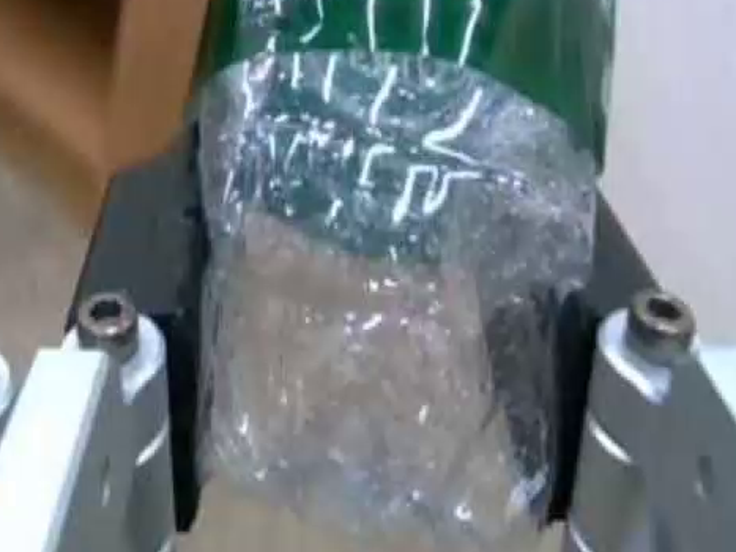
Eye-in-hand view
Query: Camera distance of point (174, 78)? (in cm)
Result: 69.9
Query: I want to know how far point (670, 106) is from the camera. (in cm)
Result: 76.3
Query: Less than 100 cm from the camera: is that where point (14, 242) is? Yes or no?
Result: yes
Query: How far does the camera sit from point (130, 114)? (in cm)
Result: 66.7
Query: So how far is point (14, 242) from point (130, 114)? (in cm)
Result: 14.0
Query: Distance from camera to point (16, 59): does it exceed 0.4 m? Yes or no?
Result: yes
